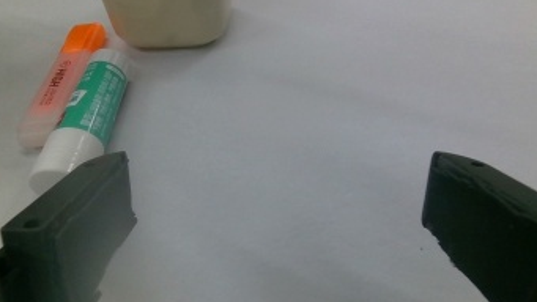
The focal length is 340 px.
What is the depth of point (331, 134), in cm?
17.8
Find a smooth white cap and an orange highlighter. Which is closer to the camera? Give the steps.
Smooth white cap: pixel (74, 147), depth ≈ 15.3 cm
Orange highlighter: pixel (85, 38), depth ≈ 24.0 cm
Depths: 15.3 < 24.0
Answer: smooth white cap
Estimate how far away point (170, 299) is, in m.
0.126
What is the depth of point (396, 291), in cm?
12.2
